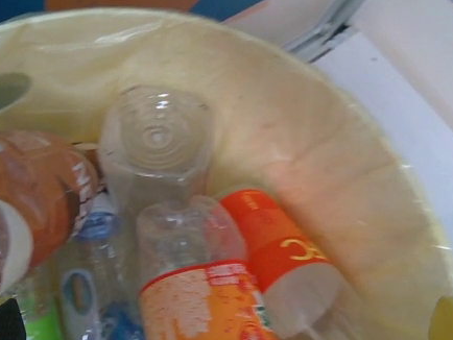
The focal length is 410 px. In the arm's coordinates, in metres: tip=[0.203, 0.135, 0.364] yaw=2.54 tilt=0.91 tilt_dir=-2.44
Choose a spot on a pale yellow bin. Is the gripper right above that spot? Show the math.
Pale yellow bin: at (293, 134)
Where the gripper would land: (155, 332)
Gap right in the picture: about 0.079 m
Gap up in the picture: about 0.113 m
Picture right, in the arm's axes = (cos(yaw), sin(yaw)) = (cos(2.54), sin(2.54)) = (-0.824, 0.566)
Picture up, in the arm's axes = (-sin(yaw), cos(yaw)) = (-0.566, -0.824)
Move = gap right * picture right + gap up * picture up = 0.079 * (-0.824, 0.566) + 0.113 * (-0.566, -0.824) = (-0.129, -0.048) m
New position = tip + move = (0.203, 0.135) + (-0.129, -0.048) = (0.074, 0.087) m
Distance to move = sqrt((-0.129)^2 + (-0.048)^2) = 0.138 m
Lined up (within 0.02 m)? 0.138 >= 0.02, so no
